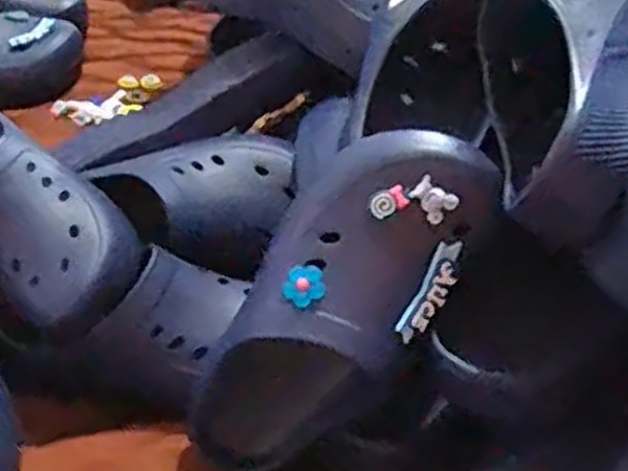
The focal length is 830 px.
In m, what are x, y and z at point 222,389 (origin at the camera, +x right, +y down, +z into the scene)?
(-0.065, 0.109, 0.573)

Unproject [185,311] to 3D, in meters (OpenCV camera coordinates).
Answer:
(-0.096, 0.056, 0.605)

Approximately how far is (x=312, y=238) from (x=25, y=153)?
0.258 m

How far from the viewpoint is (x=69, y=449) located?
57.1 cm

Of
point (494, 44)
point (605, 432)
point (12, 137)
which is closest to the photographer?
point (605, 432)

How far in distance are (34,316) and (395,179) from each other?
275 mm

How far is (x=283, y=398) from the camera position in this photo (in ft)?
1.842

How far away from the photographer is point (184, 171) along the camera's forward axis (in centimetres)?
68.5

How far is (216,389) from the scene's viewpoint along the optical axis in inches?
22.62

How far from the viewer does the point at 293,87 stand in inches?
29.80

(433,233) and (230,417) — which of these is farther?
(230,417)

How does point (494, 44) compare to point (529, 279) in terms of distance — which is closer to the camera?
point (529, 279)

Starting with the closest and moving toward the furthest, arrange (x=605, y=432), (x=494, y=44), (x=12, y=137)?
(x=605, y=432) → (x=494, y=44) → (x=12, y=137)

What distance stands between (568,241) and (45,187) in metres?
0.370

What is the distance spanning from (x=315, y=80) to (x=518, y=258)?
33.0 cm

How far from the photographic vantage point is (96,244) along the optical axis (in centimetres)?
59.8

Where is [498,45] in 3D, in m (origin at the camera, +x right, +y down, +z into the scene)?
(0.114, -0.119, 0.554)

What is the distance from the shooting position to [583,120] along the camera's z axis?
17.11 inches

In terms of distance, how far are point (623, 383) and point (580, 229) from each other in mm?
87

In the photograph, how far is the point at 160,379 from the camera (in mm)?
597

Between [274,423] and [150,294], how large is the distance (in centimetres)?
12.7

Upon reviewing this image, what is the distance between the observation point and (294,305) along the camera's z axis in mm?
489

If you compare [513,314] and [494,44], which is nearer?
[513,314]
